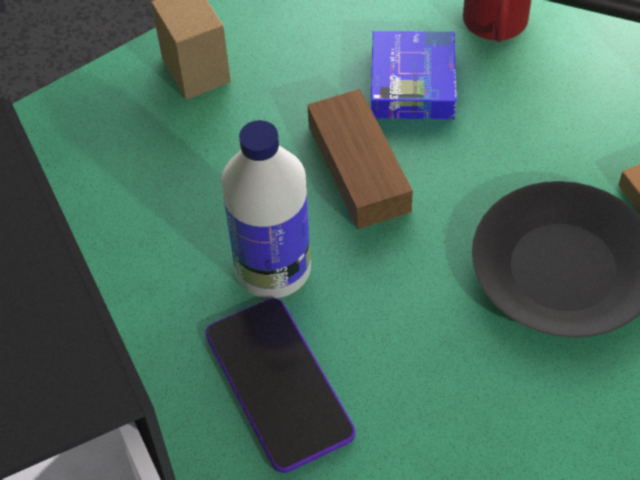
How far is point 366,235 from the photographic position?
44.20 inches

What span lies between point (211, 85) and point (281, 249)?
25.9cm

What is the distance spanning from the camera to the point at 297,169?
0.994 meters

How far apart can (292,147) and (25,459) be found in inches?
25.26

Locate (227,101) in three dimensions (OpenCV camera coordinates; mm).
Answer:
(-90, -135, 1217)

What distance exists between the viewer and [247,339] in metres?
1.056

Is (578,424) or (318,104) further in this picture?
(318,104)

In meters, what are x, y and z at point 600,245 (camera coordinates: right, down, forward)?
(0.248, 0.005, 1.104)

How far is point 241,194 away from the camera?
98.1cm

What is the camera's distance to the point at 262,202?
97.9 centimetres

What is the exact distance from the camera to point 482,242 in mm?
1093

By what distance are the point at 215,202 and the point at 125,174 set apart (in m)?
0.093

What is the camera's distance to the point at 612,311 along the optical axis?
1056 millimetres

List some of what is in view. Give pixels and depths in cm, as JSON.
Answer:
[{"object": "phone", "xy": [280, 385], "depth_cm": 103.0}]

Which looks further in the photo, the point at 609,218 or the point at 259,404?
the point at 609,218

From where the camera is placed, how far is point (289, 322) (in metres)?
1.064

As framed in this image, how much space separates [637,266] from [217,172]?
1.278 ft

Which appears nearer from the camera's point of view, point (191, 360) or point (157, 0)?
point (191, 360)
